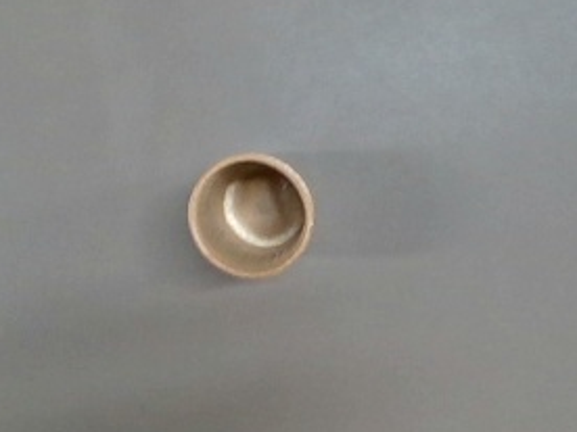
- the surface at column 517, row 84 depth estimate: 633 mm
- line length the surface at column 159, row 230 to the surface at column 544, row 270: 312 mm
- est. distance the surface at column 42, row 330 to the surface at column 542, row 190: 419 mm
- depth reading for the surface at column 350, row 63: 638 mm
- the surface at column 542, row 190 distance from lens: 638 mm
